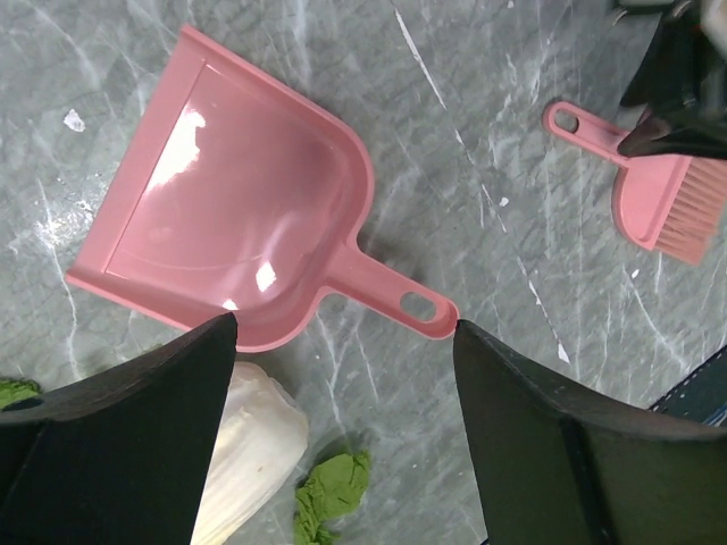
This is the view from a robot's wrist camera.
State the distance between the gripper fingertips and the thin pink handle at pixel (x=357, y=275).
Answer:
That's about 0.105 meters.
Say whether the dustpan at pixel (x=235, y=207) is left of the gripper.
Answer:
yes
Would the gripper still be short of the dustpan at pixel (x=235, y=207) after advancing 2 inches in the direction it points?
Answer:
yes
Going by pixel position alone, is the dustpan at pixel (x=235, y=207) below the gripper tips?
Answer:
No.
